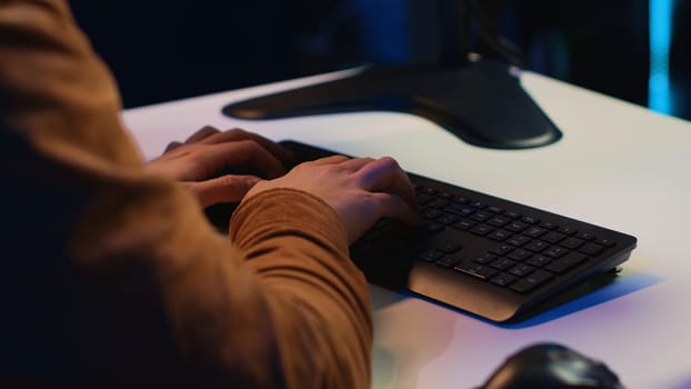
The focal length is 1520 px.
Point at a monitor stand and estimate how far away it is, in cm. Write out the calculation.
Position in the image: (429, 97)
Endpoints: (226, 107), (556, 127)
Apparent size = √((556 - 226)² + (127 - 107)²) = 331 px
Real size ≈ 40.0 cm
Depth = focal length · real size / apparent size = 1520 · 40.0 / 331 = 183.7 cm
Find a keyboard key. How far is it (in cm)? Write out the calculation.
Position in the image: (531, 281)
Endpoints: (512, 289), (551, 273)
Apparent size = √((551 - 512)² + (289 - 273)²) = 42 px
Real size ≈ 3.5 cm
Depth = focal length · real size / apparent size = 1520 · 3.5 / 42 = 126.7 cm
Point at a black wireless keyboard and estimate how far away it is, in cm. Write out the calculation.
Position in the image: (484, 251)
Endpoints: (284, 145), (614, 268)
Apparent size = √((614 - 284)² + (268 - 145)²) = 352 px
Real size ≈ 30.9 cm
Depth = focal length · real size / apparent size = 1520 · 30.9 / 352 = 133.4 cm
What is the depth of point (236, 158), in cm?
153.0
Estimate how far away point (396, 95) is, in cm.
187.2
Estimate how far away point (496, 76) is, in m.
1.872
